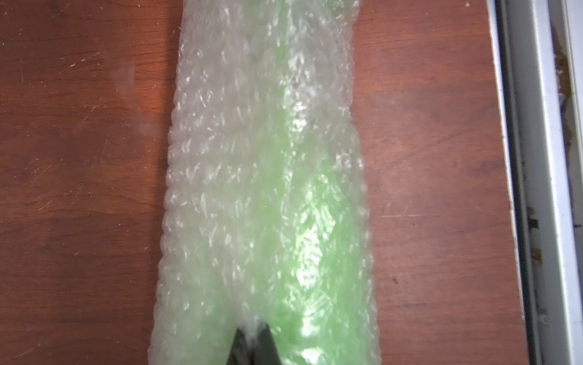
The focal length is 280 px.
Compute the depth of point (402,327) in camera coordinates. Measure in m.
0.176 meters.
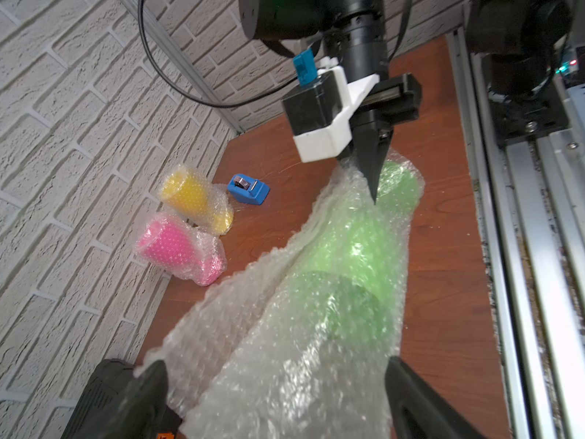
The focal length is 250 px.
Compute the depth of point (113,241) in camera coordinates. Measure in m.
0.616 meters.
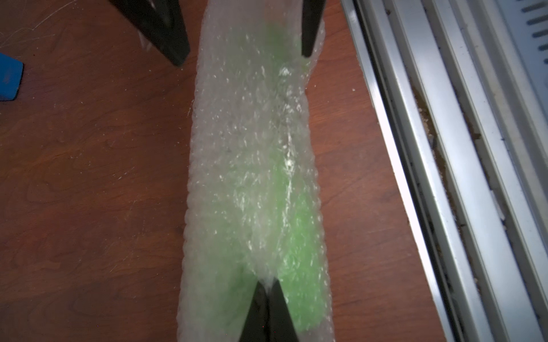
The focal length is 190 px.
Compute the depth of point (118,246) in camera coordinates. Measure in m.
0.201 meters.
